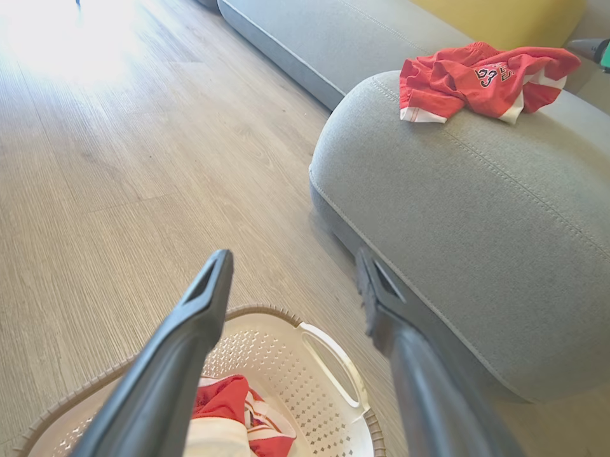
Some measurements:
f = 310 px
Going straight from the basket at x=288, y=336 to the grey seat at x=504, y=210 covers 31.6 cm.
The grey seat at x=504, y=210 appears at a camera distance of 39.5 cm.
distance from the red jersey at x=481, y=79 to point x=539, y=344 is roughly 37.1 cm
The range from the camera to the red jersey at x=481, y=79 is 43.6 cm.
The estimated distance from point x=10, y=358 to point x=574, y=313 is 69.8 cm.
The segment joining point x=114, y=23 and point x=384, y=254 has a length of 124.8 cm.
